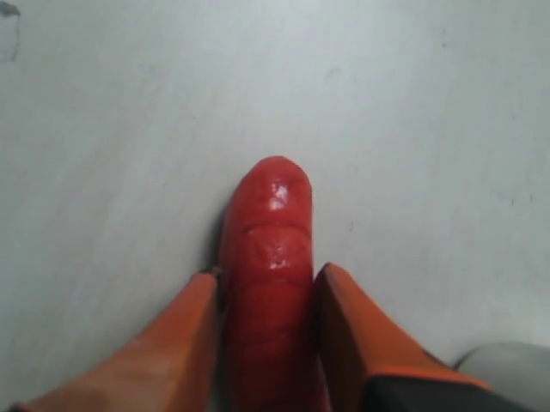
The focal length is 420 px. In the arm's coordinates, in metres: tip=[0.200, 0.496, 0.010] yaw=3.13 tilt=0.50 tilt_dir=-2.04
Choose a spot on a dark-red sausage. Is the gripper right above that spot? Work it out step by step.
Dark-red sausage: pixel (265, 257)
Going straight down, the gripper lands at: (271, 299)
Error right in the picture ~ -0.006 m
Error up in the picture ~ 0.013 m
Picture right, in the arm's axes = (cos(yaw), sin(yaw)) = (cos(3.13), sin(3.13)) = (-1.000, 0.012)
Picture up, in the arm's axes = (-sin(yaw), cos(yaw)) = (-0.012, -1.000)
Move = error right * picture right + error up * picture up = -0.006 * (-1.000, 0.012) + 0.013 * (-0.012, -1.000) = (0.006, -0.013) m
Goal = tip + move = (0.200, 0.496) + (0.006, -0.013) = (0.206, 0.483) m
Length of the move = sqrt(0.006**2 + (-0.013)**2) = 0.014 m
Lined up (within 0.02 m)? 0.014 < 0.02, so yes
